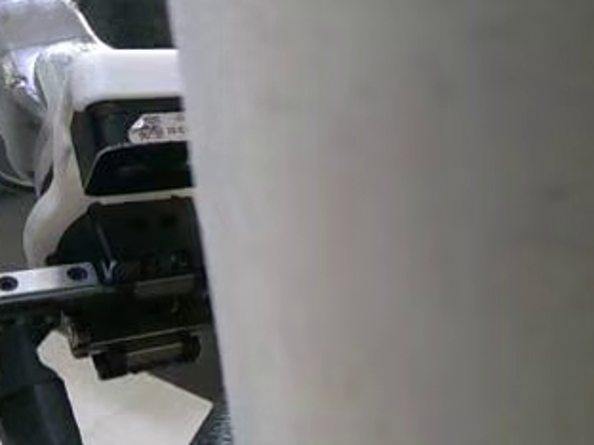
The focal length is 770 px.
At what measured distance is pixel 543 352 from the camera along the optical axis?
0.048 meters

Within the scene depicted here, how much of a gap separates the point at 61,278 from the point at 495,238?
0.218m

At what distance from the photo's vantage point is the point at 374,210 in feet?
0.160

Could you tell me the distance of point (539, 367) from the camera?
0.049 metres

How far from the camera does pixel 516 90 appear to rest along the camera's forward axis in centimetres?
4.3

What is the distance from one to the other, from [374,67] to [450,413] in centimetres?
2.4

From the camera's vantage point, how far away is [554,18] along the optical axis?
0.042m

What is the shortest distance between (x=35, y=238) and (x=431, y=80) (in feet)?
0.779

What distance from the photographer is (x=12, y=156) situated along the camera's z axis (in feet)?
1.057

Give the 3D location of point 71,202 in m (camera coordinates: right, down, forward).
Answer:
(-0.067, -0.006, 0.244)

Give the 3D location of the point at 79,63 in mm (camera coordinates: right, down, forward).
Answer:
(-57, -42, 216)

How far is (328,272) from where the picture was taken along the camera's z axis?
0.169 ft

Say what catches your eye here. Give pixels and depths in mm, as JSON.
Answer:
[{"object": "leg", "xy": [539, 265], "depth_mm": 47}]

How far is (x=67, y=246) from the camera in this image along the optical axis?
0.849ft
